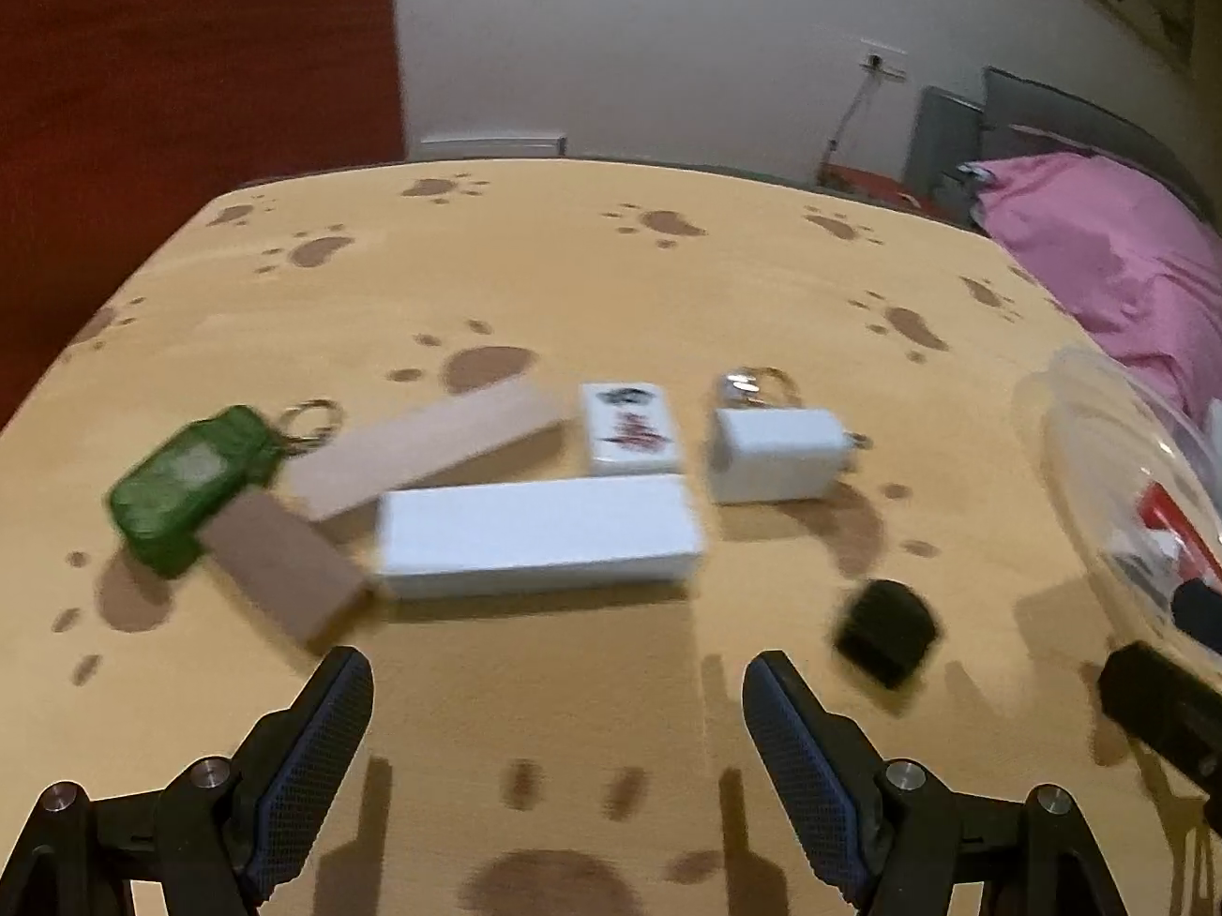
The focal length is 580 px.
After rotating the picture half a turn, is the white charger cube @ (779, 452) on the right or left of the green car keychain @ (193, 485)? Answer: Left.
Turning the image 90 degrees clockwise, in which half would the green car keychain @ (193, 485) land, top or bottom? Answer: Top.
